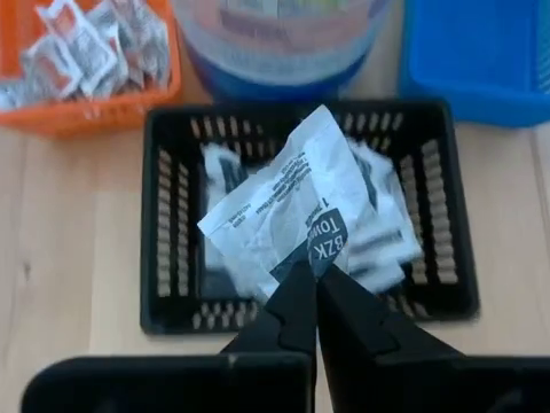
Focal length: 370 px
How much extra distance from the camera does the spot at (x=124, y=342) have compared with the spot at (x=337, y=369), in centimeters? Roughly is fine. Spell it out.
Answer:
thirteen centimetres
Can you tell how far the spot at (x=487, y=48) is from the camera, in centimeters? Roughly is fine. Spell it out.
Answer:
twenty-six centimetres
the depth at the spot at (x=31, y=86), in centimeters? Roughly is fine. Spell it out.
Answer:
twenty centimetres
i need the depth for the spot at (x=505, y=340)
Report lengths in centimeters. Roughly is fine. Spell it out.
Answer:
twenty-one centimetres
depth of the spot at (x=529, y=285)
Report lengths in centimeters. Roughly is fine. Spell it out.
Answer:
twenty-two centimetres
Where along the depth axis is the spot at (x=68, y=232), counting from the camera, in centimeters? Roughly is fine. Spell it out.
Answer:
twenty-three centimetres
